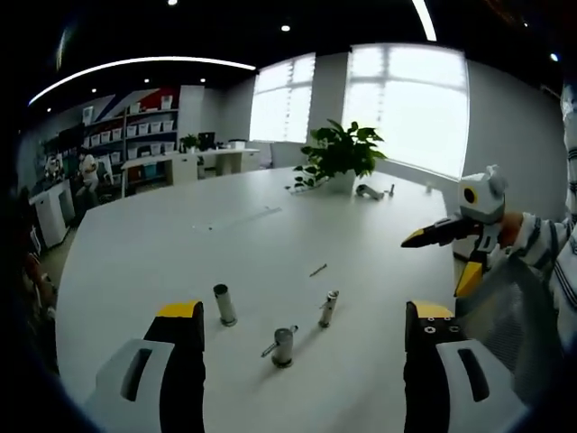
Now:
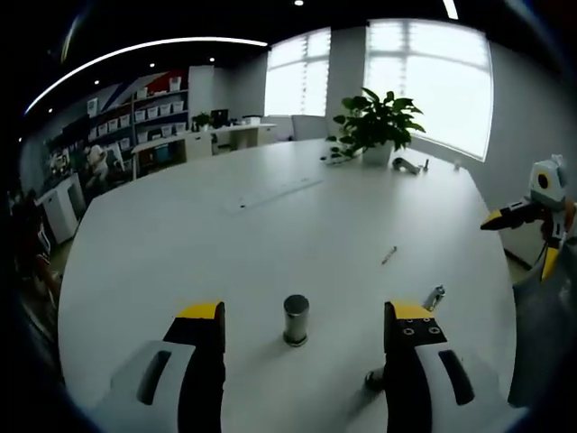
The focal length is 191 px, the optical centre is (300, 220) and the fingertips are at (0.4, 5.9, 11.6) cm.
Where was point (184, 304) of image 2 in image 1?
[163, 306]
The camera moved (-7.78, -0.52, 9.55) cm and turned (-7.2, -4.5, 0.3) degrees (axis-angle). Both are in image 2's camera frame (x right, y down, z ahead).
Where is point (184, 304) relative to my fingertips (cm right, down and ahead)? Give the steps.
Same point in image 1: (163, 306)
Lens distortion: too large to triangulate
Depth: about 18.4 cm
Right of the camera: about -14.2 cm
Down from the camera: about 10.3 cm
From the fingertips = (right, down, depth) - fingertips = (-14.2, 10.3, 18.4) - (0.4, 5.9, 11.6) = (-14.6, 4.4, 6.8) cm
Between the fingers? no
